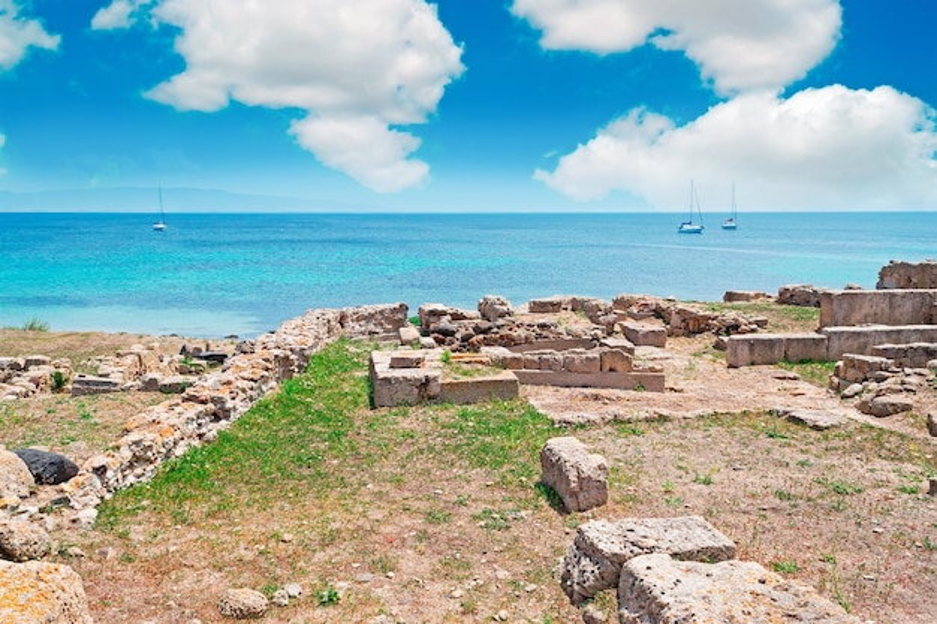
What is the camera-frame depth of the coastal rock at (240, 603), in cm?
556.2
